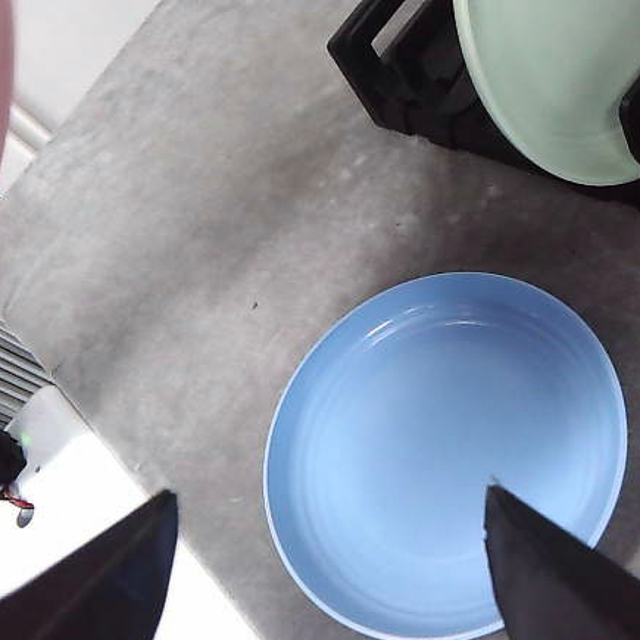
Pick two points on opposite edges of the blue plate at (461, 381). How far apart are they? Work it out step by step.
True size ≈ 19.6 cm
Edge pixels: (298, 582), (585, 326)
Size in the image = √((585 − 298)² + (582 − 326)²) = 385 px
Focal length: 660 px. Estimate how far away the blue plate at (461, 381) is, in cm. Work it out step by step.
Distance from the camera = focal length × true size ÷ size in the image = 660 × 19.6 ÷ 385 = 33.6 cm
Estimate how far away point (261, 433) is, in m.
0.438
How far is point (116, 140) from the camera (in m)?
0.724
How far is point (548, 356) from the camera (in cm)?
34.5
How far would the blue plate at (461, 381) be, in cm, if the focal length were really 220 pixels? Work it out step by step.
Distance from the camera = focal length × true size ÷ size in the image = 220 × 19.6 ÷ 385 = 11.2 cm
